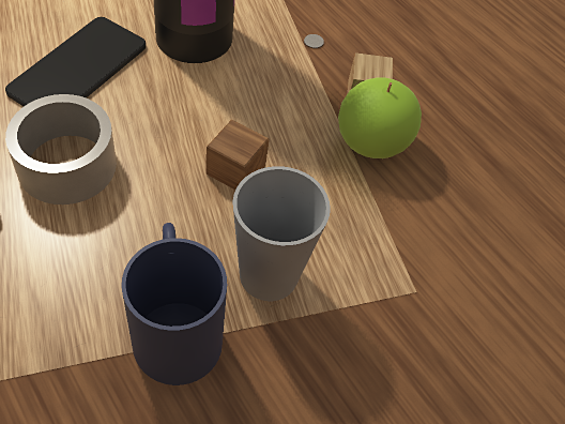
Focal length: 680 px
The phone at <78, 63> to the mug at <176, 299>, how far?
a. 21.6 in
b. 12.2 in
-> b
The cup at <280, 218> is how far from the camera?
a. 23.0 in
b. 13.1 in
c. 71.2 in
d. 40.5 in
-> a
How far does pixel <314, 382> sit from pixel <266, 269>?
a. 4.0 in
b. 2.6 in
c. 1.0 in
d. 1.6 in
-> a
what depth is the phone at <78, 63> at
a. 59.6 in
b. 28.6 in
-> b
